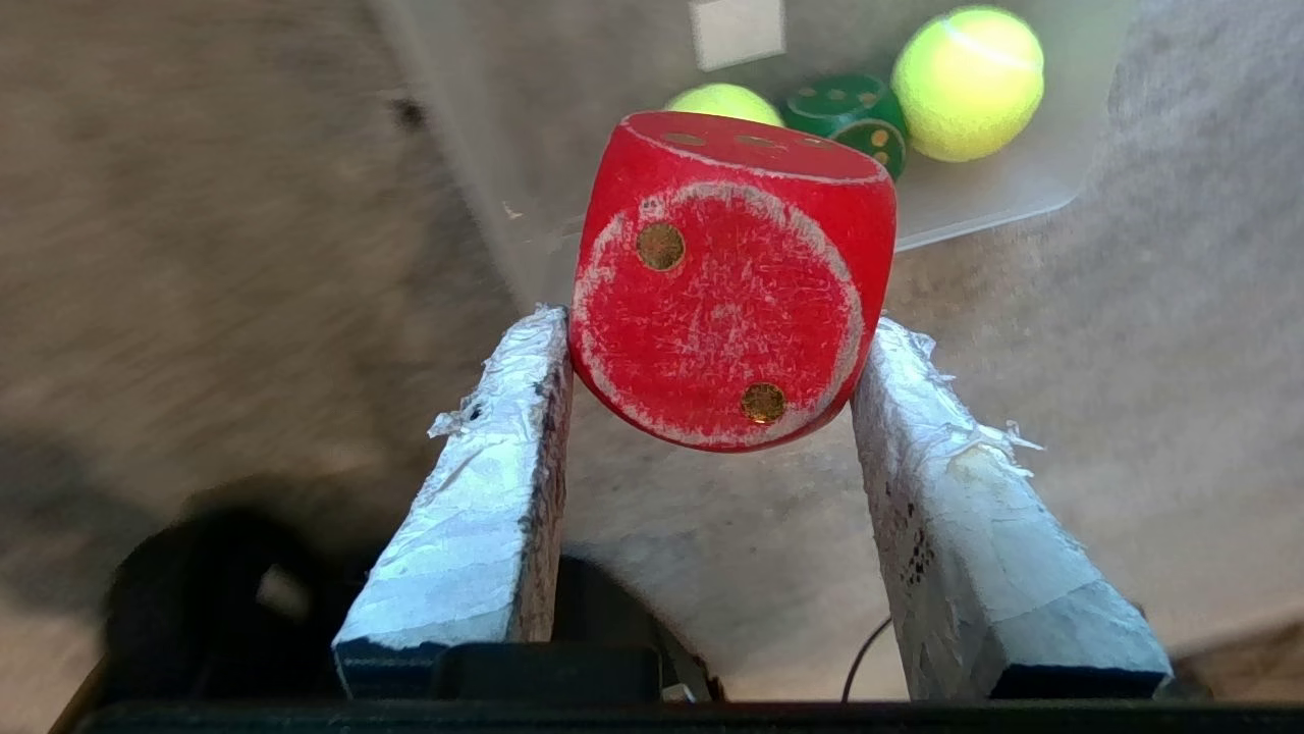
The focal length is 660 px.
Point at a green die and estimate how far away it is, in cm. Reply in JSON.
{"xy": [844, 108], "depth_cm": 29.0}
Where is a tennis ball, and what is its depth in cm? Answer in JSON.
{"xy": [966, 74], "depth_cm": 27.6}
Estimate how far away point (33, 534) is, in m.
0.45
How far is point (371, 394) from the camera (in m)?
0.41
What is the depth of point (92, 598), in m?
0.51
